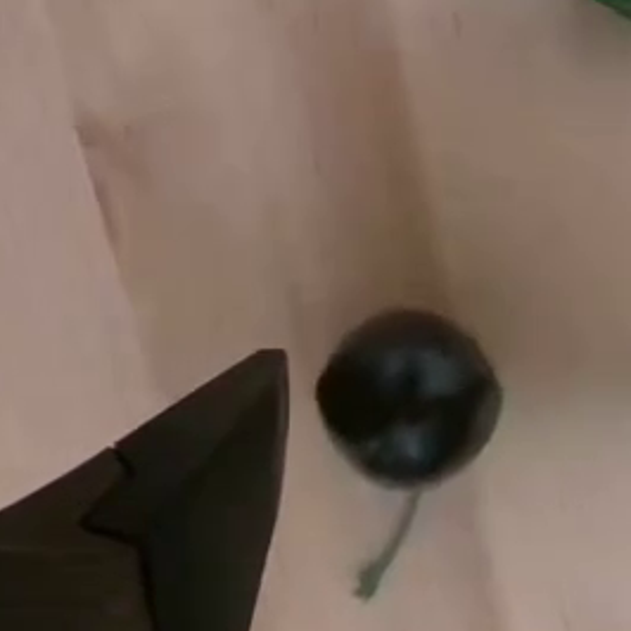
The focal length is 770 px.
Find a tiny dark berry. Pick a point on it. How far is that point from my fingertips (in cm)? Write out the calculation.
Where the fingertips would meet: at (470, 385), depth: about 10.9 cm
Tiny dark berry: at (409, 394), depth: about 10.4 cm
Forward = object depth - fingertip depth = 10.4 - 10.9 = -0.5 cm
Right of the fingertips: about -0.9 cm
Down from the fingertips: about 0.1 cm
Straight-line distance = sqrt(forward^2 + right^2 + down^2) = sqrt((-0.5)^2 + (-0.9)^2 + 0.1^2) = 1.0 cm
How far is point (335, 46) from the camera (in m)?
0.113
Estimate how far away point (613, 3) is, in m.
0.085
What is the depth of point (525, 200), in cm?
11.4
